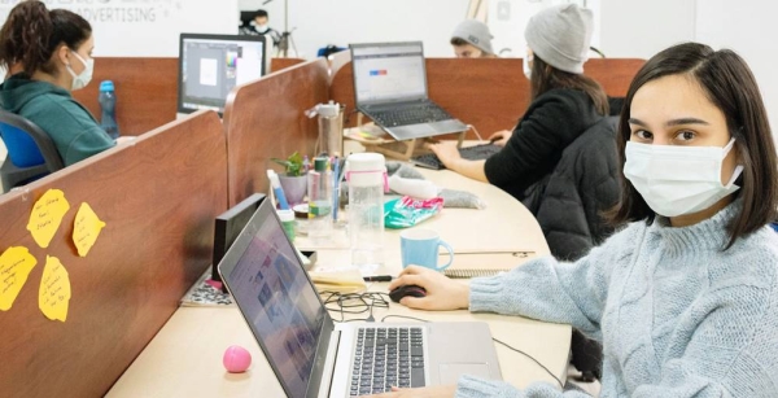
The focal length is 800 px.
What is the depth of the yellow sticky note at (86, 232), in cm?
109.7
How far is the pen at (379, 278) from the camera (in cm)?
170.9
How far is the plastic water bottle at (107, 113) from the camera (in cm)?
350.6
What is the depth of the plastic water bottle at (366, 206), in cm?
195.9
